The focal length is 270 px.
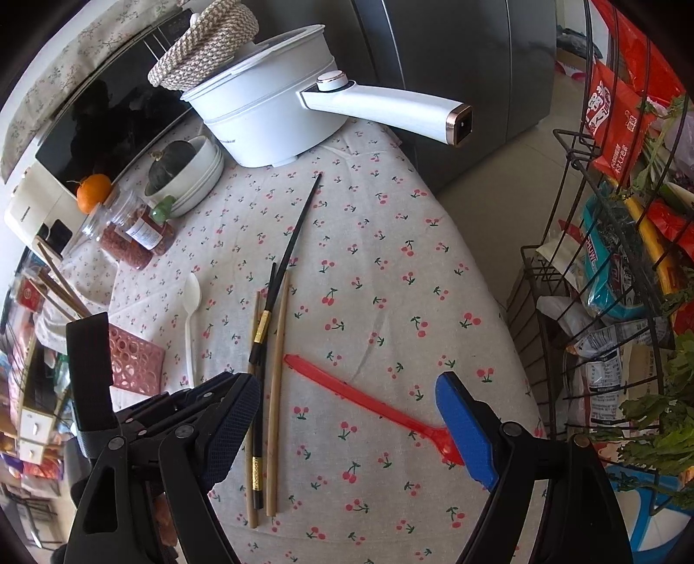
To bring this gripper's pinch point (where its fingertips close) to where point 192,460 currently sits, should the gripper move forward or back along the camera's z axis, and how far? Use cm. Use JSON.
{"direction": "back", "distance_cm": 6.9}

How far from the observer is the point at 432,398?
18.2cm

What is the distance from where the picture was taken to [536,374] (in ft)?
0.90

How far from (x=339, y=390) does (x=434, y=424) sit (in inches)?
3.10

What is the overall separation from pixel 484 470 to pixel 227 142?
1.454ft

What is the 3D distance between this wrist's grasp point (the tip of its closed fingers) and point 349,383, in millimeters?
82

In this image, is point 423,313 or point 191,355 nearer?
point 423,313

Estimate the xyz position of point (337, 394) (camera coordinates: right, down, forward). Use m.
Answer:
(-0.009, 0.071, 0.206)

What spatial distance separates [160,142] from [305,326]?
58.8 cm

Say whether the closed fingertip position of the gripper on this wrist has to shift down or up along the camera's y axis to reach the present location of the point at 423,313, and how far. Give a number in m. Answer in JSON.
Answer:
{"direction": "up", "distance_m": 0.030}

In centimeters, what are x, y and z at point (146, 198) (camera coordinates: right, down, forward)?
(-34.4, -18.2, 33.0)

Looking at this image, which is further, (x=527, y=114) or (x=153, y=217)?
(x=527, y=114)

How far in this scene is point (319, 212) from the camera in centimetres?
29.5

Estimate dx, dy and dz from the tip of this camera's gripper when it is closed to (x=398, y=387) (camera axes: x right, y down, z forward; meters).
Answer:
(0.036, 0.026, 0.065)

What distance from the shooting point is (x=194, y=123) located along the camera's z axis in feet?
1.45

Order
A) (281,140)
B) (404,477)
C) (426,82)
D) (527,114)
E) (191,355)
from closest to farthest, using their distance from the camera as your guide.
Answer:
1. (404,477)
2. (191,355)
3. (281,140)
4. (426,82)
5. (527,114)

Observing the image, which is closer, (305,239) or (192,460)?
(192,460)

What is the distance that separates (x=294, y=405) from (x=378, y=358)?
8.2cm

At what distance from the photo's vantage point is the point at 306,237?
0.936ft

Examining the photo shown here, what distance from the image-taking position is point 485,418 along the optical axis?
0.08 meters

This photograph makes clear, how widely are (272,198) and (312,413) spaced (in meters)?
0.28

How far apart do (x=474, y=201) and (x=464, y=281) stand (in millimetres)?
512

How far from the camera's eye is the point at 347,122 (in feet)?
1.19

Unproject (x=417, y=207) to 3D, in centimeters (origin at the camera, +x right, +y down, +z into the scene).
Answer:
(7.2, -10.2, 25.9)

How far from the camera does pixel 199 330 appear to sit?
0.915ft

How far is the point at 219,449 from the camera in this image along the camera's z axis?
2.78 inches

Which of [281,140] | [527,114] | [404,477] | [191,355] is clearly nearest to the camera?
[404,477]
